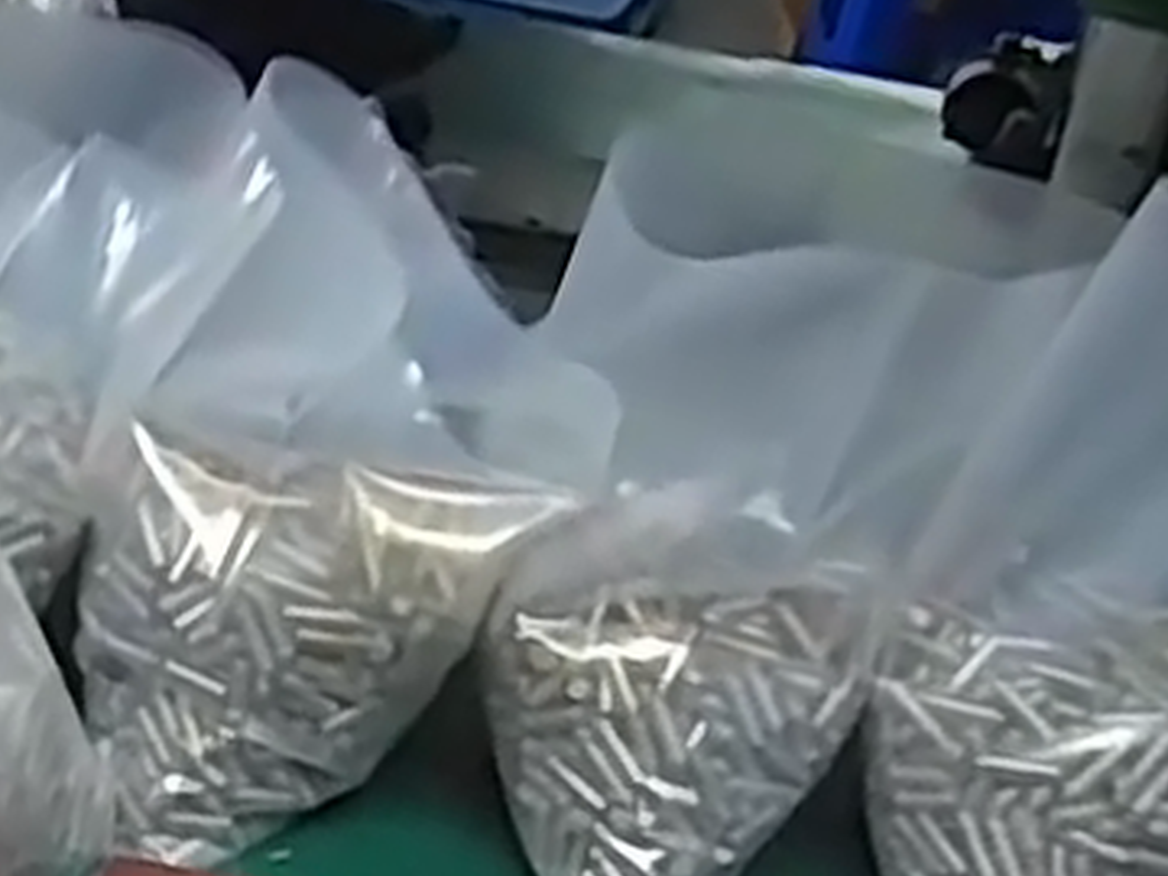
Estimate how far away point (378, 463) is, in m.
0.49
